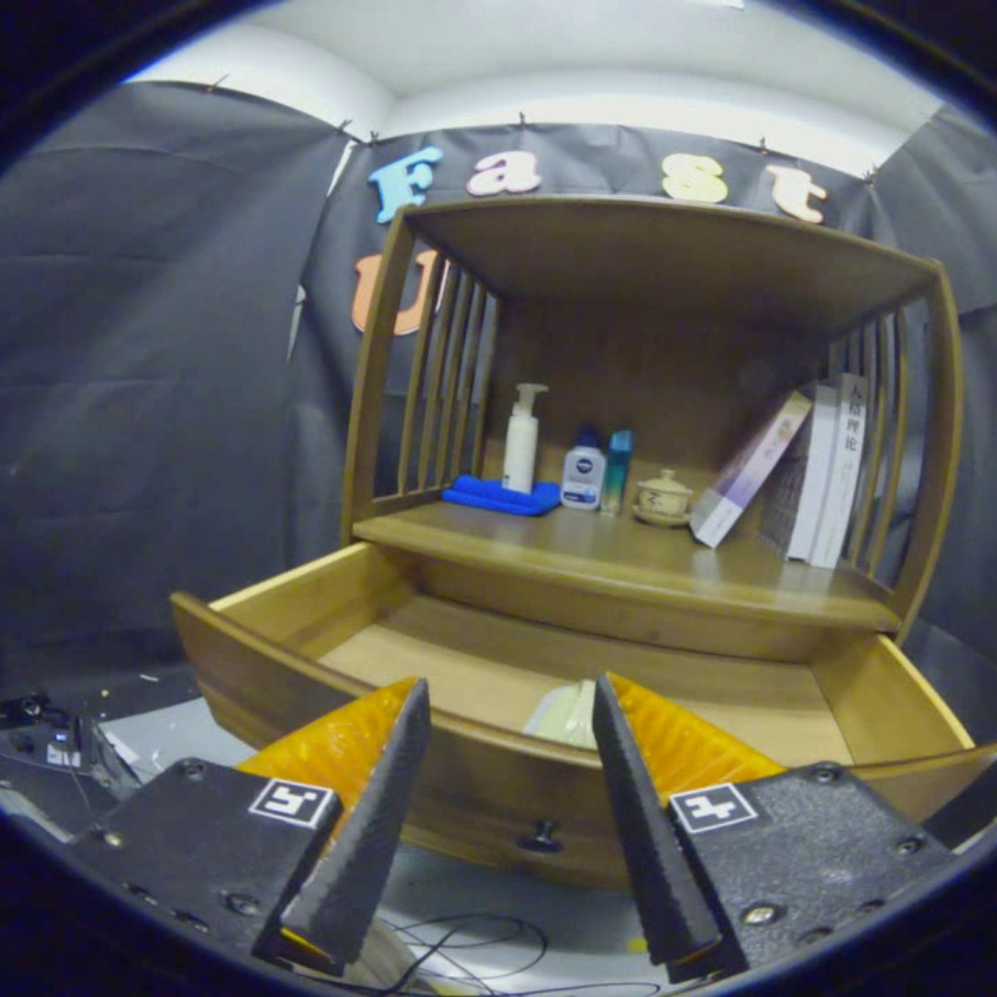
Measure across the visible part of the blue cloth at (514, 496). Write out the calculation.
True size ≈ 16.0 cm
Opposite edges: (444, 491), (558, 500)
Size in pixels = sqrt((558 - 444)^2 + (500 - 491)^2) = 114 px
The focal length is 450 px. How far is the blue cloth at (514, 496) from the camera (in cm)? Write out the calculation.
Depth = focal length * true size / size in pixels = 450 * 16.0 / 114 = 63.2 cm
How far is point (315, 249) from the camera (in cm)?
101.0
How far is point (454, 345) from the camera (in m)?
0.572
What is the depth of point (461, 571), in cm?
49.7
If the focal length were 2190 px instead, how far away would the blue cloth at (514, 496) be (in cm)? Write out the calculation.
Depth = focal length * true size / size in pixels = 2190 * 16.0 / 114 = 307.4 cm
